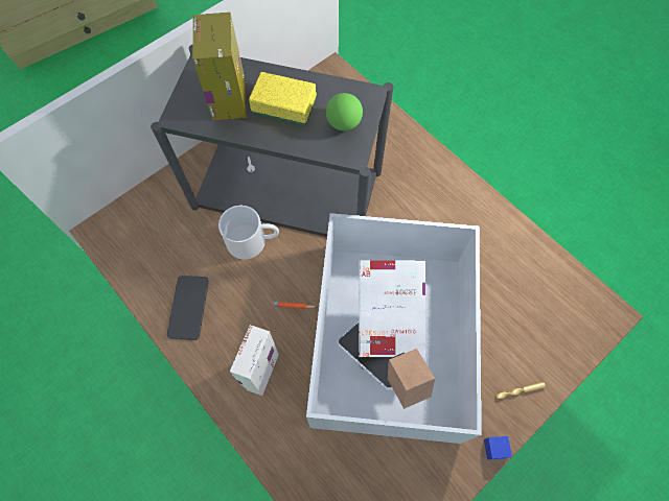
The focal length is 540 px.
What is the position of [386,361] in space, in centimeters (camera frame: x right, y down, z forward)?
(9.9, 21.4, 104.0)

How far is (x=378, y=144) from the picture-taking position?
47.65 inches

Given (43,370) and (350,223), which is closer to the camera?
(350,223)

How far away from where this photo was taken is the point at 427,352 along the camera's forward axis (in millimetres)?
1147

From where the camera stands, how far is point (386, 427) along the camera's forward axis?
95.4cm

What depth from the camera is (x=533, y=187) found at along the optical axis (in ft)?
6.612

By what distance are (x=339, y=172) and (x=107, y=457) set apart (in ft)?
3.660

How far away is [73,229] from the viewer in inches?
50.05

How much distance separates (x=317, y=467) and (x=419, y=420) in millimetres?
223

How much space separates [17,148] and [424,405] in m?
0.933

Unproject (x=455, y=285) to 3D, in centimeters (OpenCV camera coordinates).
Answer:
(27.0, 7.8, 120.9)

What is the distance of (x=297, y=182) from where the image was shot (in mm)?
1305

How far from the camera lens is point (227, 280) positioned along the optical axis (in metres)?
1.218

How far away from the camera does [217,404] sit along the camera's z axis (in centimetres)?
110.6

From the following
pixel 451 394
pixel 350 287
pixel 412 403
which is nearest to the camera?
pixel 412 403

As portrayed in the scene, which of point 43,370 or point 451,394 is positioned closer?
point 451,394

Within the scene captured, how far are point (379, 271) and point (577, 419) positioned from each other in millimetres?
1028

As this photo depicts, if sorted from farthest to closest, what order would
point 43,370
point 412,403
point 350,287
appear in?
point 43,370
point 350,287
point 412,403

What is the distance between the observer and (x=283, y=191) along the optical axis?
129.4 centimetres

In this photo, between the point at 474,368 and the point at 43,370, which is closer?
the point at 474,368

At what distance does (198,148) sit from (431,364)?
2.538ft

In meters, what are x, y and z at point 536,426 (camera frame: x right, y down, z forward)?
(0.407, 0.354, 1.088)

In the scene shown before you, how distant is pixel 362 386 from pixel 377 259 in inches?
11.41
